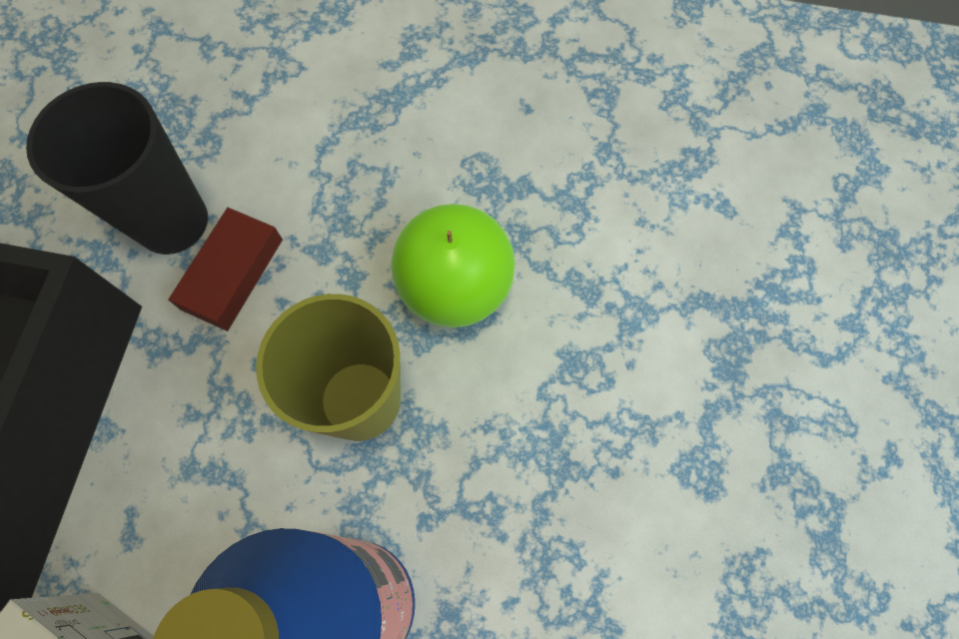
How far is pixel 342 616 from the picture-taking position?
0.227 m

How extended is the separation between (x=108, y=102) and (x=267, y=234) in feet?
0.359

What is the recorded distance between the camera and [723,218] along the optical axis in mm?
448

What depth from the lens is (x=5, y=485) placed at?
0.342m

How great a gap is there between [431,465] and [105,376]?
0.199 meters

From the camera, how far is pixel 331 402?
40.7 cm

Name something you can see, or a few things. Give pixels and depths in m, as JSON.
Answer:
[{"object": "cup", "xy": [332, 367], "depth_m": 0.404}]

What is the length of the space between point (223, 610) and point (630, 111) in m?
0.403

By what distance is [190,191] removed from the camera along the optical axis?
41.7 cm

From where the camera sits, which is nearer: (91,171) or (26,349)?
(26,349)

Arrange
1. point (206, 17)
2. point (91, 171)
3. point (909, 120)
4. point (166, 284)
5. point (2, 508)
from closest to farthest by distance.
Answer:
point (2, 508), point (91, 171), point (166, 284), point (909, 120), point (206, 17)

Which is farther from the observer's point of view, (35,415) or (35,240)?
(35,240)

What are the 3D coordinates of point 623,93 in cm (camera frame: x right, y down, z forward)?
(10.0, -15.7, 48.1)

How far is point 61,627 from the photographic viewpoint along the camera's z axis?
0.314m

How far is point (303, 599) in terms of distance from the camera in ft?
0.709

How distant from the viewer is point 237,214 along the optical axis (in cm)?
43.2

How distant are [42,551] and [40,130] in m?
0.227

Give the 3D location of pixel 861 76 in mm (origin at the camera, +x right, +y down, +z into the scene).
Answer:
(266, -169, 482)
